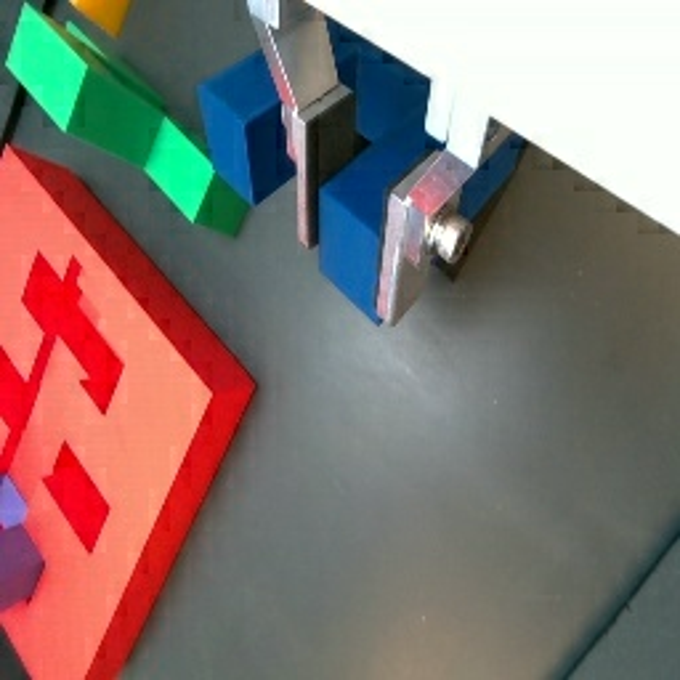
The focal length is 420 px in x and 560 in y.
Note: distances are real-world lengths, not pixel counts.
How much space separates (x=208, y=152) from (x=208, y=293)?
0.255ft

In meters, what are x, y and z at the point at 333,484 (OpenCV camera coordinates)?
(0.001, 0.071, 0.276)

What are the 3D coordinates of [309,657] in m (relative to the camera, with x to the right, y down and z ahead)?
(-0.015, 0.162, 0.284)

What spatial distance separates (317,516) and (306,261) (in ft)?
0.425

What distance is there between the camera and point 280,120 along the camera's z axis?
6.95 inches

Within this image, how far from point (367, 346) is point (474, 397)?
6.8cm

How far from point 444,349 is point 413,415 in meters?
0.036

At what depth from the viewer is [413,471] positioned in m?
0.257

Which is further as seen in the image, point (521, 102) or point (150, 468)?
point (150, 468)

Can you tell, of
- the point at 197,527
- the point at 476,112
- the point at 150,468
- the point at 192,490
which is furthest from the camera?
the point at 197,527

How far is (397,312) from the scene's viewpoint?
0.136 metres

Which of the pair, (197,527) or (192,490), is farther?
(197,527)

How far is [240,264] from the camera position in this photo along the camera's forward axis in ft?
0.985

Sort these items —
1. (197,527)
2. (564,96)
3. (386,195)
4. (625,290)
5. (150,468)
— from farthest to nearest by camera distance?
(197,527) → (150,468) → (625,290) → (386,195) → (564,96)

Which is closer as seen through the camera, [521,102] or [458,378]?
[521,102]

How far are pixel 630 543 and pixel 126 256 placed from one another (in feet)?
1.134

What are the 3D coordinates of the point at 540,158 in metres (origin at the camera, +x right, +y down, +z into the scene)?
(0.116, -0.078, 0.230)

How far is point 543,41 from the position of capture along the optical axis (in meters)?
0.063

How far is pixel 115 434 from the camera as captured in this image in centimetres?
27.4

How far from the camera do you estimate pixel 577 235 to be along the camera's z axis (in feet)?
0.734

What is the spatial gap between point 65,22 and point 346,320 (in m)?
0.329

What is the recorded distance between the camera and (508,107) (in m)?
0.071

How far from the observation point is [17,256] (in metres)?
0.306
